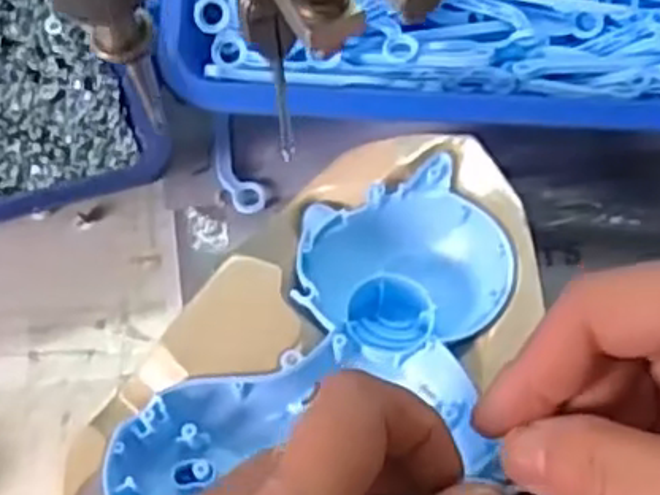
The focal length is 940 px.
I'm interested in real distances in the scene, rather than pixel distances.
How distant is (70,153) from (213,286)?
90 mm

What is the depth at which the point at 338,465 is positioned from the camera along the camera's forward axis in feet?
0.667

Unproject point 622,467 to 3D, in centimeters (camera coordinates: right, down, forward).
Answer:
(6.2, 4.7, 20.0)

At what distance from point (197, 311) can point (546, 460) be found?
139 millimetres

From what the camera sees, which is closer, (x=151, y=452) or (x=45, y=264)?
(x=151, y=452)

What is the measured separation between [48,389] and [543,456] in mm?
206

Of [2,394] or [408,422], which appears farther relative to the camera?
[2,394]

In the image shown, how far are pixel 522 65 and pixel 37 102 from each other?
18.9cm

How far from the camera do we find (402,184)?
33.9cm

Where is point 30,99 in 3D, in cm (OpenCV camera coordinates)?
(-11.7, -5.8, 36.9)

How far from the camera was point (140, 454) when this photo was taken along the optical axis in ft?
0.987

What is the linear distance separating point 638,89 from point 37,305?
0.805 feet

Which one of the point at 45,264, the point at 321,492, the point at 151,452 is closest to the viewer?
the point at 321,492

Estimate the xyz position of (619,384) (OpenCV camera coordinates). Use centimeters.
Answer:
(6.9, 3.3, 22.6)

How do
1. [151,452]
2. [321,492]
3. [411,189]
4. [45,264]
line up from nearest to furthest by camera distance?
[321,492], [151,452], [411,189], [45,264]

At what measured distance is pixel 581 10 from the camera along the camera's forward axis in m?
0.382

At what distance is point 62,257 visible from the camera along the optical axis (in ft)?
1.229

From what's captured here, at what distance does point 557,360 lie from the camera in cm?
21.7

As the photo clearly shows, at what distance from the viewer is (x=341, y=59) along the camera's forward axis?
36.0 centimetres

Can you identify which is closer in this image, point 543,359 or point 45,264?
point 543,359

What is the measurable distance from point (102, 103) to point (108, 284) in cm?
7.0

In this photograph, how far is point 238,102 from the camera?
1.178 feet

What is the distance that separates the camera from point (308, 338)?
31.0 cm
